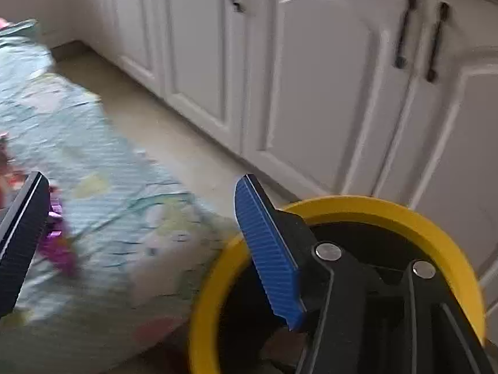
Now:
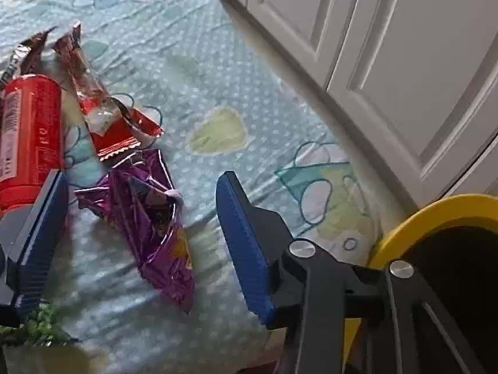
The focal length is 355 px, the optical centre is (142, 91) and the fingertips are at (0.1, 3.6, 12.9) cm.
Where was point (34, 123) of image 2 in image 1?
out of view
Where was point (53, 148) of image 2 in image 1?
out of view
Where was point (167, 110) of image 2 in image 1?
[61, 178]
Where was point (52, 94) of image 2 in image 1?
out of view
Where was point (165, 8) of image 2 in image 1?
[62, 116]
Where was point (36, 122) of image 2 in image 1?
out of view
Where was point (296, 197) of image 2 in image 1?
[140, 214]
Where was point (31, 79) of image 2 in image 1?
out of view
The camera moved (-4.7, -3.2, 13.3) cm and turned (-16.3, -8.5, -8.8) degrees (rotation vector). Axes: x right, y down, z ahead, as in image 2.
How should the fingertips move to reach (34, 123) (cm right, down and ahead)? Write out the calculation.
In image 1: out of view, so can't triangulate
Depth by eye: about 17.8 cm
Right of the camera: about -5.6 cm
Down from the camera: about 1.7 cm
Offset = (right, down, depth) - fingertips = (-5.6, 1.7, 17.8) - (0.1, 3.6, 12.9) = (-5.7, -1.9, 4.9) cm
Would the fingertips close on that exact spot? no
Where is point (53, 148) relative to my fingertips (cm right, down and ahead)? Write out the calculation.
In image 1: out of view, so can't triangulate
Depth by eye: about 17.4 cm
Right of the camera = (x - centre x) * depth / focal length = (53 - 142) * 17.4 / 355 = -4.4 cm
Down from the camera = (y - centre y) * depth / focal length = (148 - 91) * 17.4 / 355 = 2.8 cm
Offset = (right, down, depth) - fingertips = (-4.4, 2.8, 17.4) - (0.1, 3.6, 12.9) = (-4.5, -0.8, 4.5) cm
Would the fingertips close on that exact spot? no
